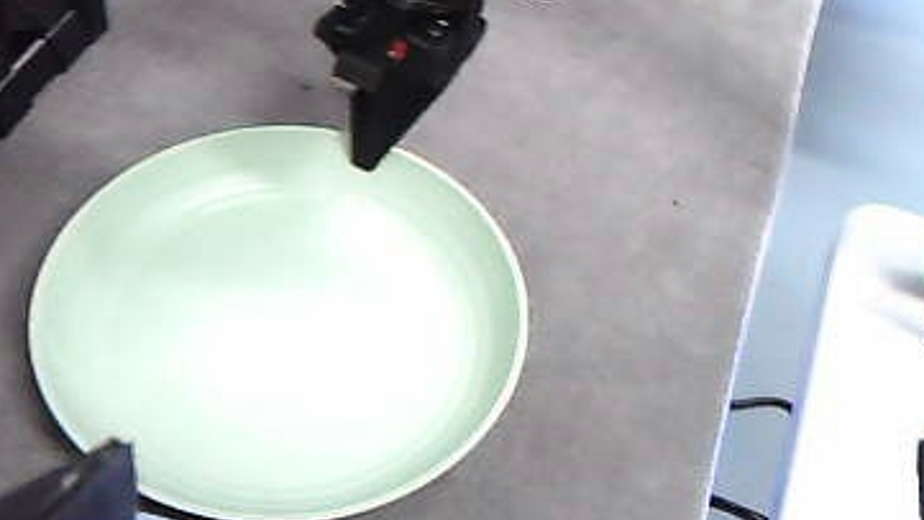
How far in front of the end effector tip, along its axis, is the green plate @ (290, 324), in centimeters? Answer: 34.5 centimeters
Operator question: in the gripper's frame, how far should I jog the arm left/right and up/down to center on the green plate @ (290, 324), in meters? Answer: Left: 0.104 meters and down: 0.140 meters
